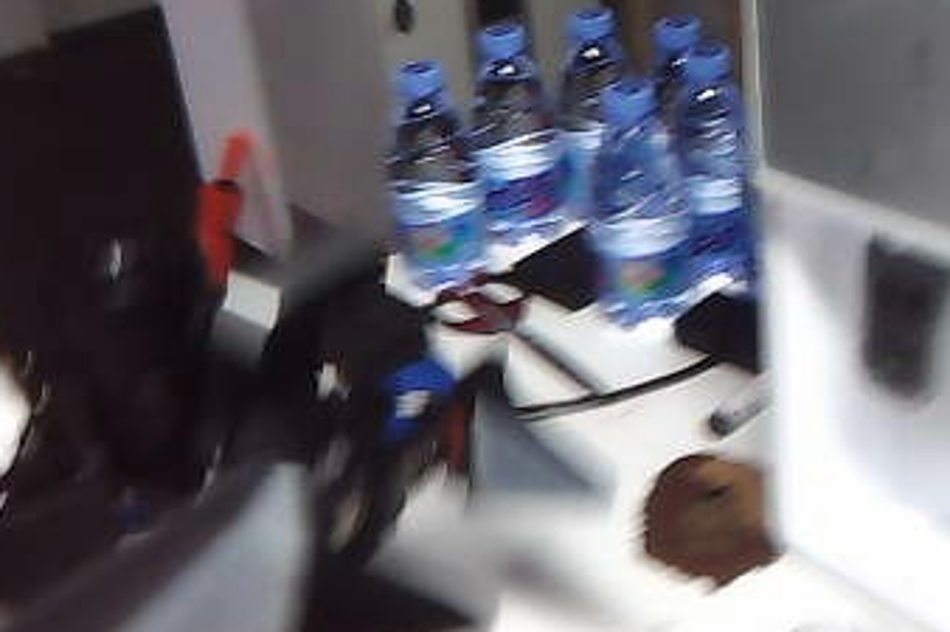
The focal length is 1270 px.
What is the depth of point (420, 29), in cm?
208.9
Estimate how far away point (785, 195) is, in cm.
54.7
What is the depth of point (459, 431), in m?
0.513
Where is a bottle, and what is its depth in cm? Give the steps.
Location: (639, 198)
Edge pixels: (639, 80), (639, 321)
Size in the image = 321 − 80 = 241 px
Physical size ≈ 16.4 cm
Depth = focal length × physical size / size in the image = 1270 × 16.4 / 241 = 86.4 cm
